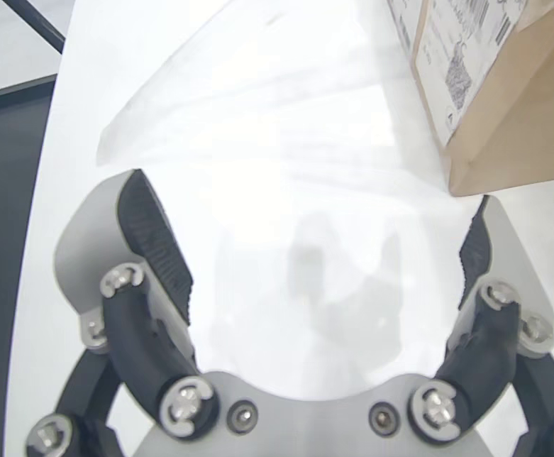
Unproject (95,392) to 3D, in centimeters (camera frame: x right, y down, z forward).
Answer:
(-4.2, 3.8, 8.6)

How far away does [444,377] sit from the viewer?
71 millimetres

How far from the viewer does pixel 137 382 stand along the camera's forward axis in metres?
0.074

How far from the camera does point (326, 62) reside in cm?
27.3

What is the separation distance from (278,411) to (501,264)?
70 mm

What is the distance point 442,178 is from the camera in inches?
8.91

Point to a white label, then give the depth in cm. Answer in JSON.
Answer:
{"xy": [466, 17], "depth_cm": 13.7}

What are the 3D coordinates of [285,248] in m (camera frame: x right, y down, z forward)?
(0.007, 0.013, 0.243)

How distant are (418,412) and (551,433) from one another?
0.107 ft

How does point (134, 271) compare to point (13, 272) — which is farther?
point (13, 272)

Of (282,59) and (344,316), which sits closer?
(344,316)

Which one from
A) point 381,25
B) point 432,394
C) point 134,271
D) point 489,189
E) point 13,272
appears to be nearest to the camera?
point 432,394

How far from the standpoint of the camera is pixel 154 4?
1.118 ft

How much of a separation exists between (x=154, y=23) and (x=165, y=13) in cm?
1.6

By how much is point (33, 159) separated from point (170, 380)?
645 mm

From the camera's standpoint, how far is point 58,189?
0.973ft

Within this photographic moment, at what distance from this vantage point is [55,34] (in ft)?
1.788

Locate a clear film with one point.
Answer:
(276, 74)

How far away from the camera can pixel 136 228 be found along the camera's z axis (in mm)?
100
